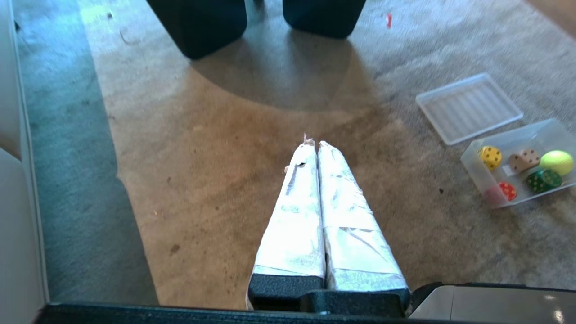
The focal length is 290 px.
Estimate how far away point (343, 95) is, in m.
0.915
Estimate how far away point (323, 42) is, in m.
1.013
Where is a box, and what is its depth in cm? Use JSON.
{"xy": [542, 136], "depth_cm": 82.2}
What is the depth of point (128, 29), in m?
1.049
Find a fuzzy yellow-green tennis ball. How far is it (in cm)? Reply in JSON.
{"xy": [556, 161], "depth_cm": 75.5}
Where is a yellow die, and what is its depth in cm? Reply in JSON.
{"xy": [488, 153], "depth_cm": 76.7}
